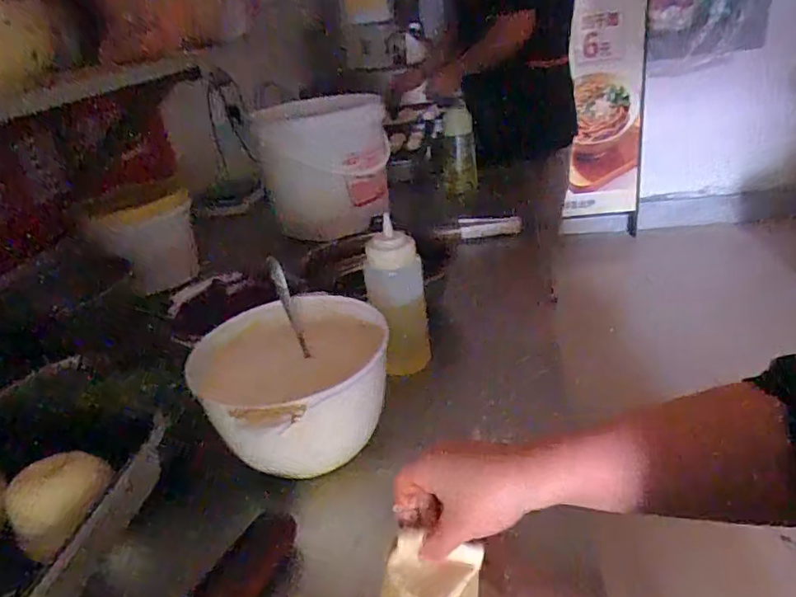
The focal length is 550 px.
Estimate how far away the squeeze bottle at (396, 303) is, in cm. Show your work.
Opposite edges: (384, 213), (407, 375)
True span ≈ 19.0 cm
Span in pixels = √((407 - 384)² + (375 - 213)²) = 164 px
Distance from the camera = focal length · true span / span in pixels = 550 · 19.0 / 164 = 63.7 cm
